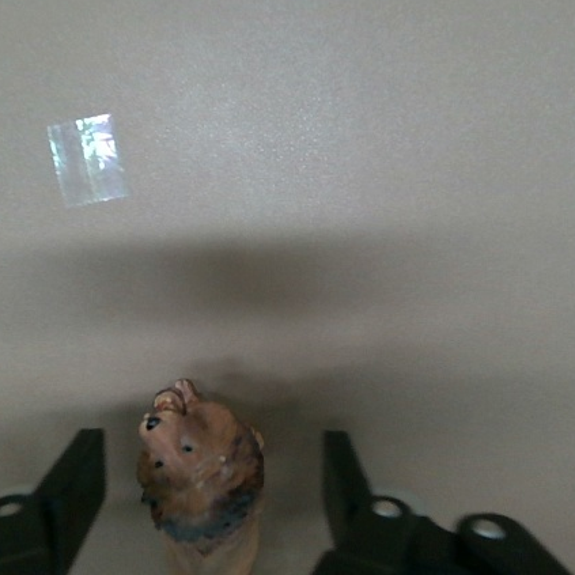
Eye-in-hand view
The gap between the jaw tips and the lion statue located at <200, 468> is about thirty-five millimetres.
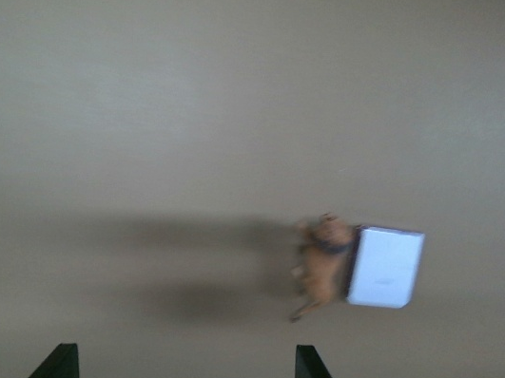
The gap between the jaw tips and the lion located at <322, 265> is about two hundred thirty-five millimetres.
